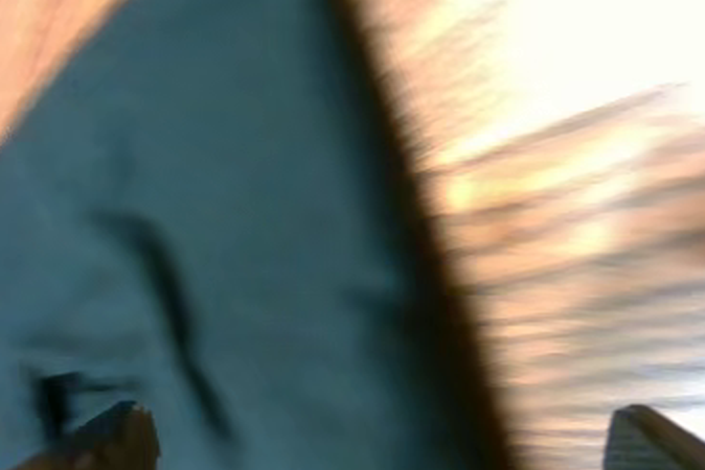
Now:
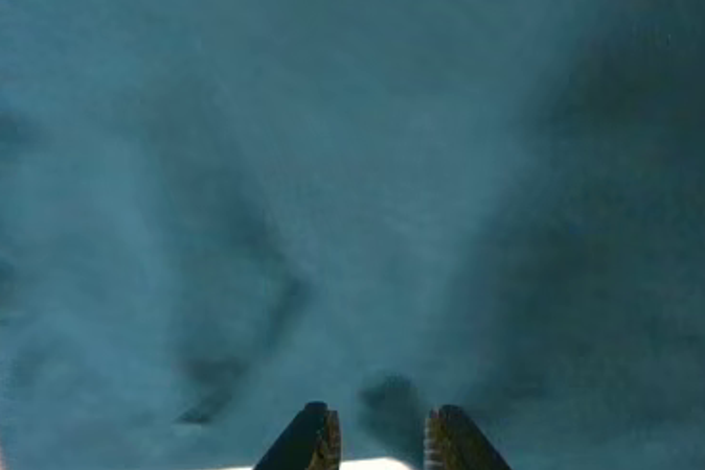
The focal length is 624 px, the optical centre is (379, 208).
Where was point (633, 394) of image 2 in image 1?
out of view
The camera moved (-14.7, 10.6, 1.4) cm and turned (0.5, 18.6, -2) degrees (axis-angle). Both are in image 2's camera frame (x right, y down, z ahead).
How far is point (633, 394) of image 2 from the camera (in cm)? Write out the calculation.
Same point in image 1: out of view, so can't triangulate
Depth: about 19.3 cm
